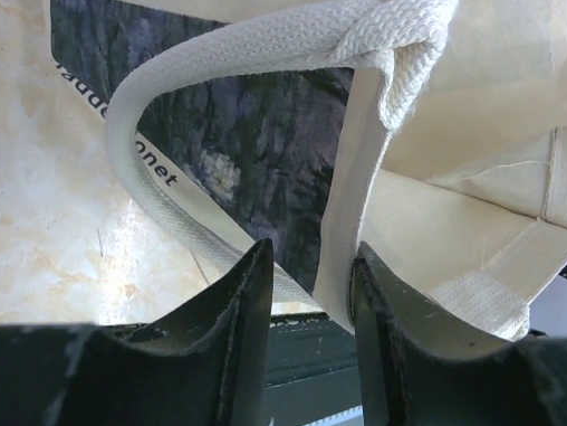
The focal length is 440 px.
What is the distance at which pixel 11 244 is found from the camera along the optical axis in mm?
274

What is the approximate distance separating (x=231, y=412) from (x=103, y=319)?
0.274 metres

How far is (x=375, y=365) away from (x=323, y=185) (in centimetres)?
5.6

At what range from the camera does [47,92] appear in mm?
272

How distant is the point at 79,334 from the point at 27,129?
0.277m

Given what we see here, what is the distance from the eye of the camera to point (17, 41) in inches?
10.13

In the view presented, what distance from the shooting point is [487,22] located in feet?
1.038

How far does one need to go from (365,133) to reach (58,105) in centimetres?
24.0

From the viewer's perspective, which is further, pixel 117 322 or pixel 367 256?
pixel 117 322

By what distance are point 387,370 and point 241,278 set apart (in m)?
0.048

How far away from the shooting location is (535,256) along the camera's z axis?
22.2 cm

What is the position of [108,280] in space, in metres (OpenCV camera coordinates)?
(-0.123, 0.047, 0.317)

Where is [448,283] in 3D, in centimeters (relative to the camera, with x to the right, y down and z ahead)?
(8.6, 3.7, 22.3)

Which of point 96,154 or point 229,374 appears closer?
point 229,374

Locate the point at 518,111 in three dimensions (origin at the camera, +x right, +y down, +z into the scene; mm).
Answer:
(186, -80, 330)

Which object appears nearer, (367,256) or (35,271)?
(367,256)

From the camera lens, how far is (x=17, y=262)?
277 mm

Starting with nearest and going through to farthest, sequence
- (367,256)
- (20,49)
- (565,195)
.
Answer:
(367,256), (565,195), (20,49)

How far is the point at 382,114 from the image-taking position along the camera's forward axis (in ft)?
0.318

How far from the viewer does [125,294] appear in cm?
32.7

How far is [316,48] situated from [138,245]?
10.45 inches

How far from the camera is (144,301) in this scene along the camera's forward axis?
33.7 cm

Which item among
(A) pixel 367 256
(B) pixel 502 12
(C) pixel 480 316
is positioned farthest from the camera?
(B) pixel 502 12
